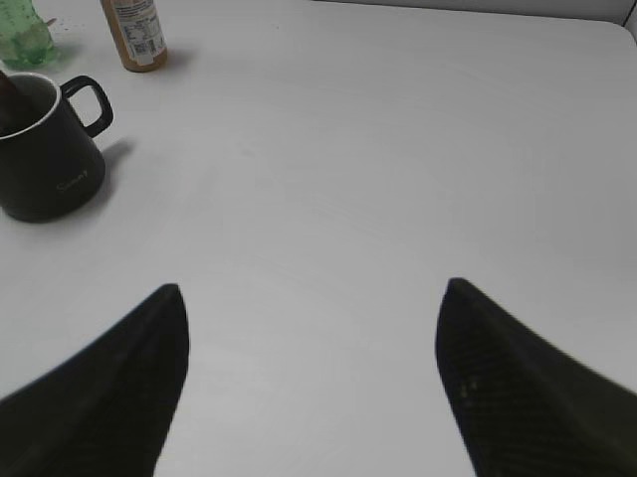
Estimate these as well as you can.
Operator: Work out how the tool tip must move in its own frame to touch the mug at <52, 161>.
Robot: left 7.6 in, then down 1.6 in, then forward 10.3 in
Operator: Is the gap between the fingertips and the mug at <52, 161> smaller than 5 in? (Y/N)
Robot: N
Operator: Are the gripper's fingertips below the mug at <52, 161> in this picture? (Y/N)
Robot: Y
